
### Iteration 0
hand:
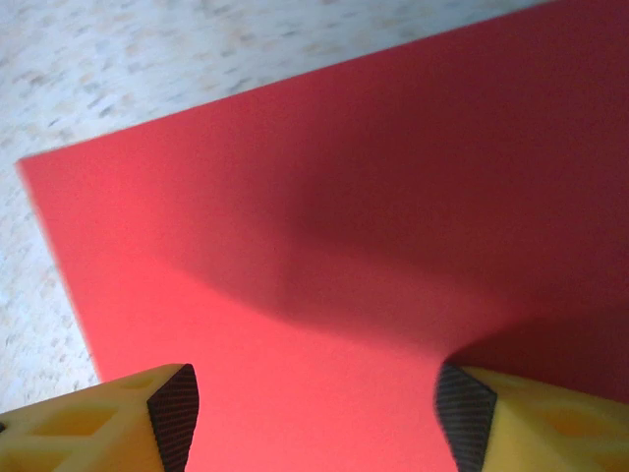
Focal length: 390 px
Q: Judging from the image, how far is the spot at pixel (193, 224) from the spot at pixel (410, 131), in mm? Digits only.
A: 66

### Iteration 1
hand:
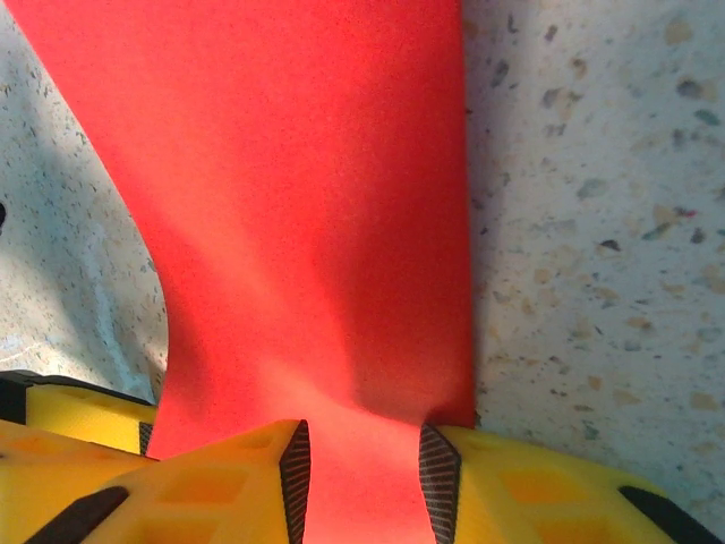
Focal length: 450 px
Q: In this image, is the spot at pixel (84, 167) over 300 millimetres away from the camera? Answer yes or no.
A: No
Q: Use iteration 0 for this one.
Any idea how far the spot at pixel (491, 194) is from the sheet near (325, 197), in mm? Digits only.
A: 36
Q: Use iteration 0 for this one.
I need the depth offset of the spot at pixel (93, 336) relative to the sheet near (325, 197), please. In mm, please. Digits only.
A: 61
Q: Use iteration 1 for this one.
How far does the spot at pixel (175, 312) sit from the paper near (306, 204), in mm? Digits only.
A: 64
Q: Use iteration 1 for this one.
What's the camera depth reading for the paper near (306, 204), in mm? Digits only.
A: 86
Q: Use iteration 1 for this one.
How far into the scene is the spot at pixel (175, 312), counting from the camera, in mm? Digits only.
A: 127
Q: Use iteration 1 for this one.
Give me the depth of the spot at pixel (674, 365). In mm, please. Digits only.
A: 61
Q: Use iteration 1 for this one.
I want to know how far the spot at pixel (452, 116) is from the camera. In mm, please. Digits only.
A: 66
